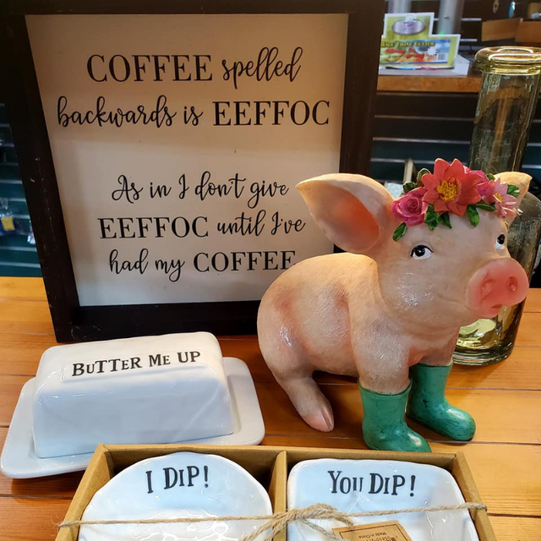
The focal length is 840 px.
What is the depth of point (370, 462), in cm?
66.9
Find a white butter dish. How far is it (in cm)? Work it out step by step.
Position in the image: (130, 393)
Edge pixels: (32, 408), (226, 381)
Apparent size = sqrt((226 - 32)^2 + (408 - 381)^2) = 196 px
Real size ≈ 16.8 cm
Depth = focal length * real size / apparent size = 840 * 16.8 / 196 = 72.0 cm
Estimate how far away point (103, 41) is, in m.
0.769
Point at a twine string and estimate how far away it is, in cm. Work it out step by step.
Position in the image: (288, 519)
Edge pixels: (58, 526), (484, 509)
Apparent size = sqrt((484 - 58)^2 + (526 - 509)^2) = 426 px
Real size ≈ 32.1 cm
Depth = focal length * real size / apparent size = 840 * 32.1 / 426 = 63.3 cm
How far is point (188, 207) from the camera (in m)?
0.847
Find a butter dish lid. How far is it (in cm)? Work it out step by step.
Position in the image: (128, 357)
Edge pixels: (39, 366), (218, 347)
Apparent size = sqrt((218 - 39)^2 + (366 - 347)^2) = 180 px
Real size ≈ 15.8 cm
Depth = focal length * real size / apparent size = 840 * 15.8 / 180 = 73.7 cm
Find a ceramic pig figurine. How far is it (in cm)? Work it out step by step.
Position in the image: (395, 297)
Edge pixels: (311, 426), (473, 172)
Apparent size = sqrt((473 - 311)^2 + (426 - 172)^2) = 301 px
Real size ≈ 24.4 cm
Depth = focal length * real size / apparent size = 840 * 24.4 / 301 = 68.1 cm
